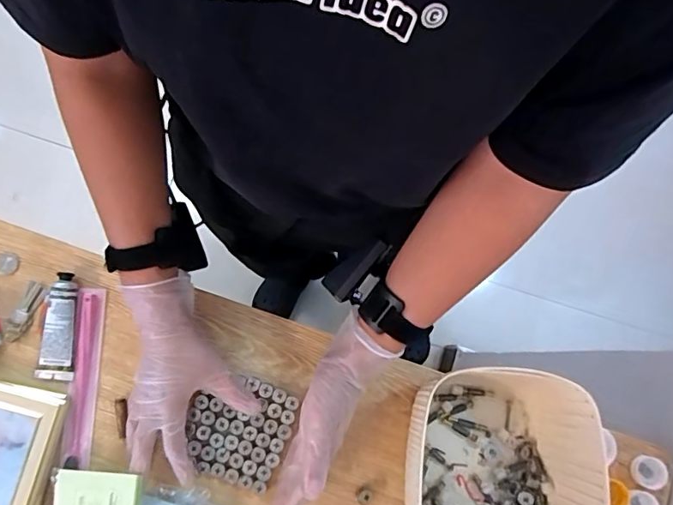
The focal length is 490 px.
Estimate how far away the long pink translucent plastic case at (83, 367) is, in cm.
50.7
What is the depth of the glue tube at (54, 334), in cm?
51.1
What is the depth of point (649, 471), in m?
0.49
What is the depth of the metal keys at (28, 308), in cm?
51.8
